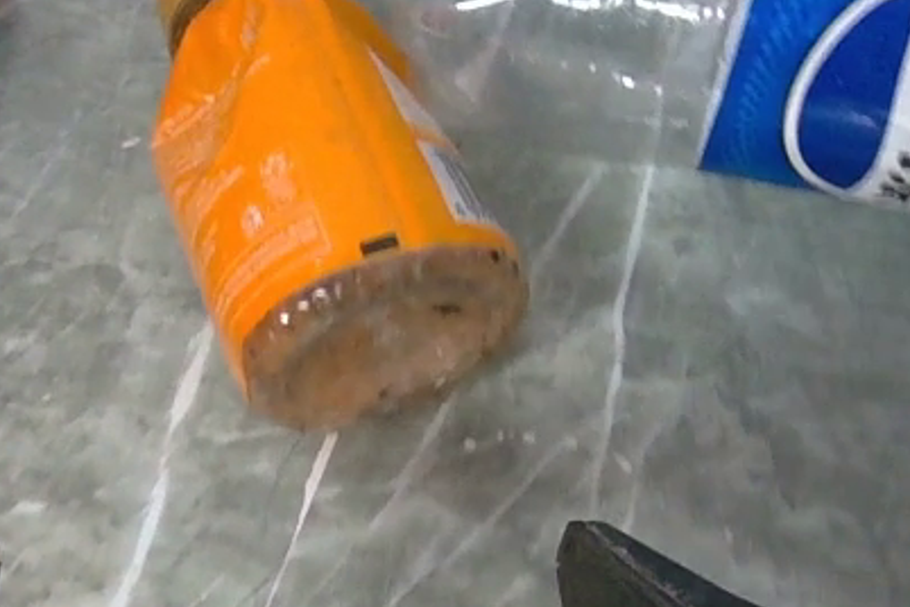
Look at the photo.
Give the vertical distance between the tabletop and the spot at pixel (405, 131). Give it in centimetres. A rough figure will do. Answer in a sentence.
Its height is 5cm.

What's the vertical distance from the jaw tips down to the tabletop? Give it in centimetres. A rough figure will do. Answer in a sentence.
The tips are 8cm up.

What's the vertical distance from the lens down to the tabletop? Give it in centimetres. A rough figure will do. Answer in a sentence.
It's 22cm up.

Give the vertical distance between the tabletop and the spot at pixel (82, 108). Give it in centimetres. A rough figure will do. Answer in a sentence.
Its height is 0cm.

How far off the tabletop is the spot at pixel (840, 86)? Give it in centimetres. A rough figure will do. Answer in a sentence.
It's 5cm up.

